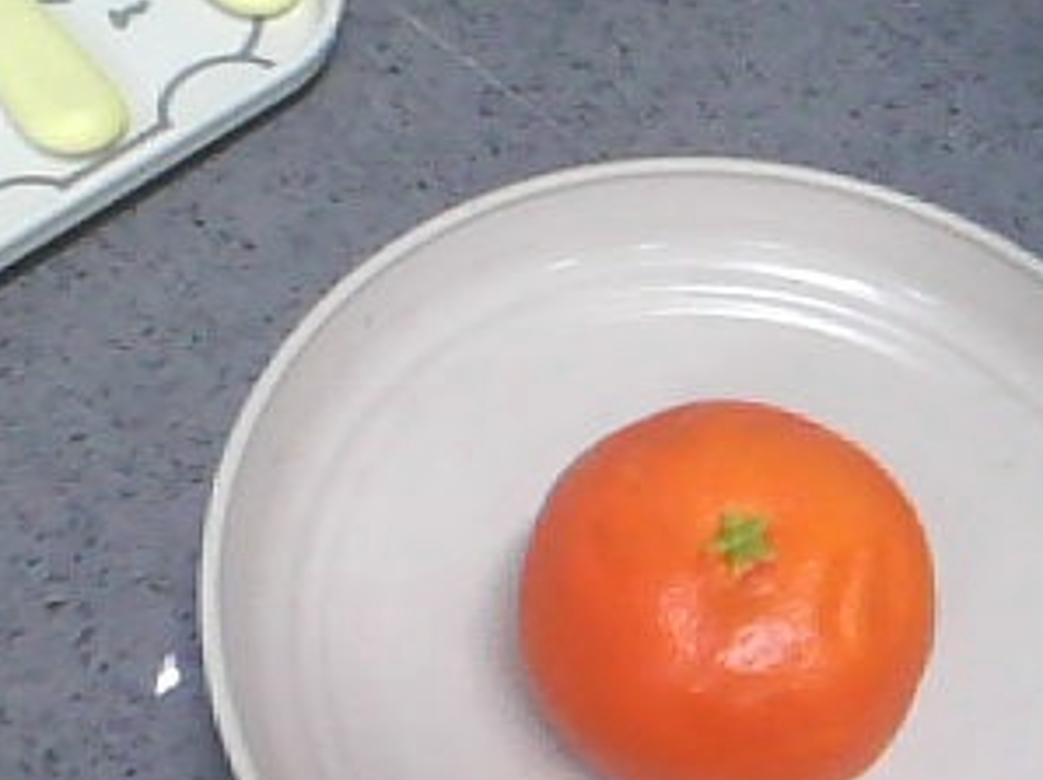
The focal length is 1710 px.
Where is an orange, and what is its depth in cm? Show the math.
Position in the image: (729, 568)
Edge pixels: (519, 605), (932, 605)
Span in pixels = 932 - 519 = 413 px
Real span ~ 6.9 cm
Depth = focal length * real span / span in pixels = 1710 * 6.9 / 413 = 28.6 cm
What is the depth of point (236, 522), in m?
0.303
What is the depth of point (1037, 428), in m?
0.357
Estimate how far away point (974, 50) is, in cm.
41.9
